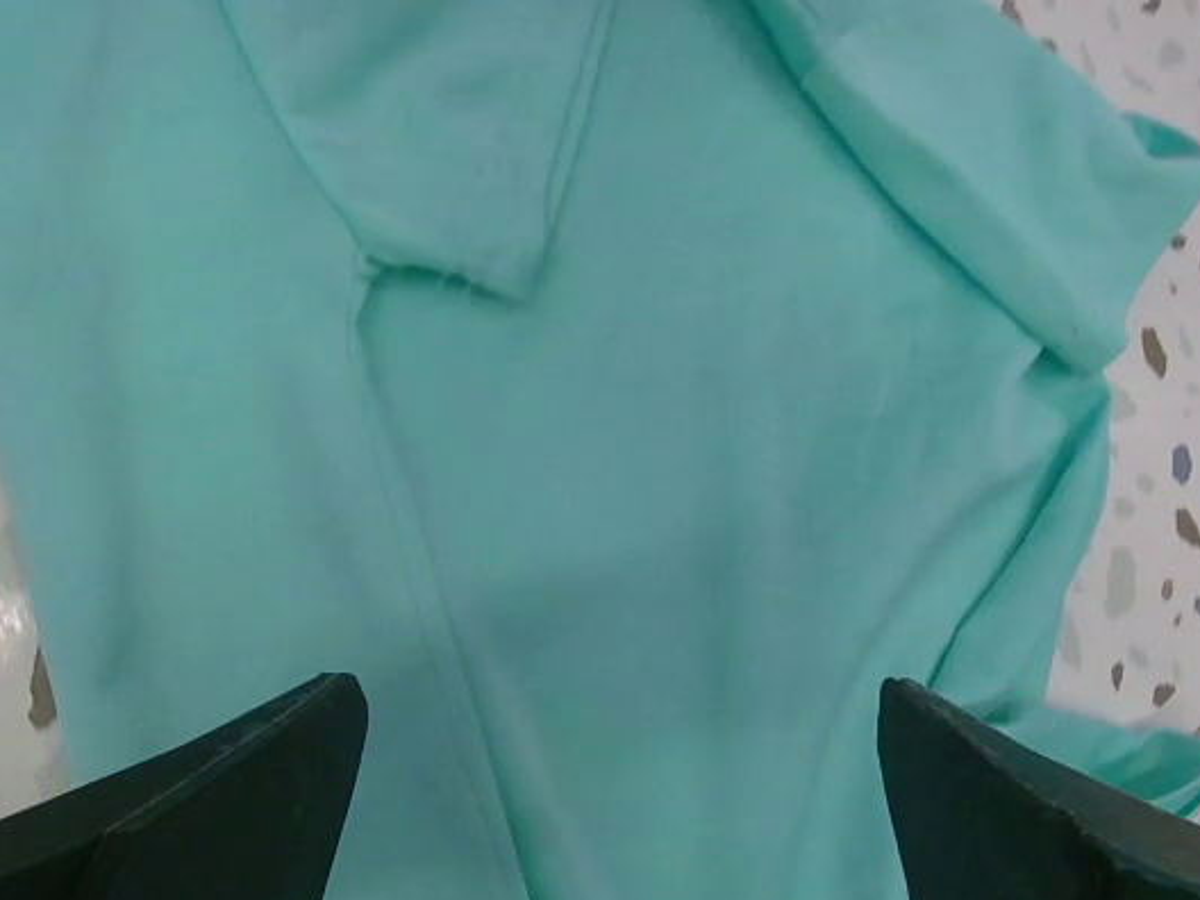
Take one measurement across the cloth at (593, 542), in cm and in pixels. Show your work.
Actual size ≈ 31.6 cm
Edge pixels: (25, 545), (1084, 541)
Apparent size = √((1084 − 25)² + (545 − 541)²) = 1059 px
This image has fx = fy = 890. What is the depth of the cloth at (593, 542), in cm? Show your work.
Depth = focal length × actual size / apparent size = 890 × 31.6 / 1059 = 26.6 cm
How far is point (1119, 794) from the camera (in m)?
0.096
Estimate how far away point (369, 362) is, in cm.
22.3
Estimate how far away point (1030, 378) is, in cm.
31.7
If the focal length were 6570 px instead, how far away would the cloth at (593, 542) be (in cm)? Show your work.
Depth = focal length × actual size / apparent size = 6570 × 31.6 / 1059 = 196.0 cm
